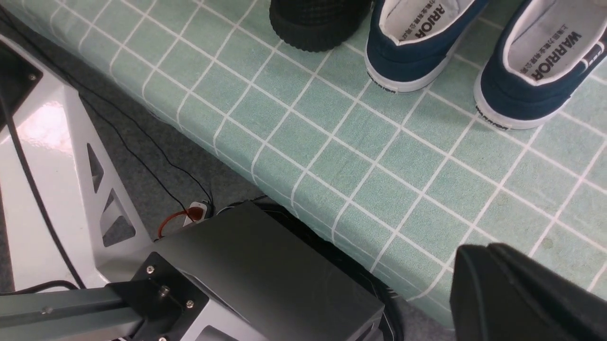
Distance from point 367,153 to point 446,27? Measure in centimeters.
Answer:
12.1 cm
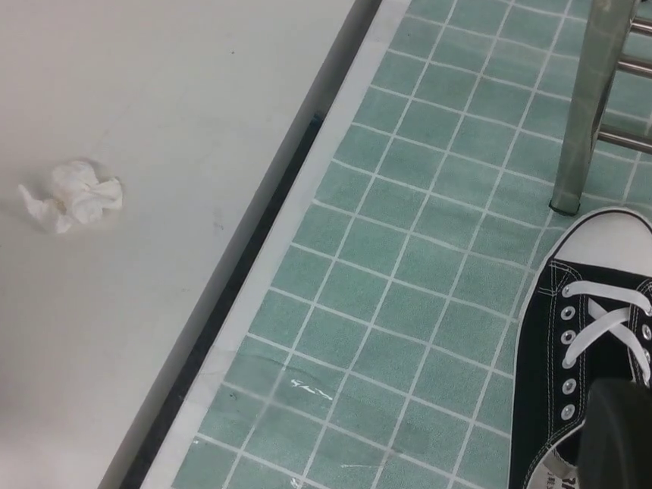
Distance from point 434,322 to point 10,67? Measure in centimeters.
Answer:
51.8 cm
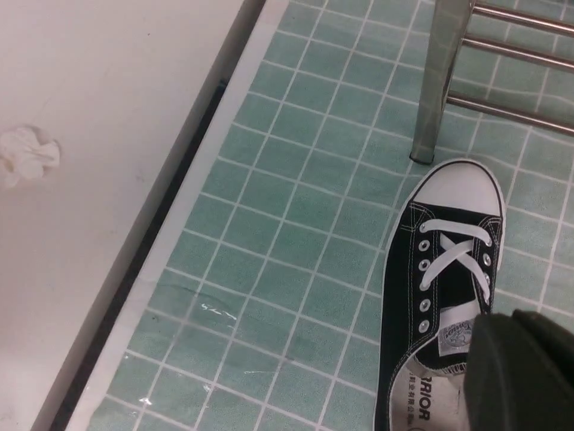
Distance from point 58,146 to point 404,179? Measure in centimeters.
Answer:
37.5 cm
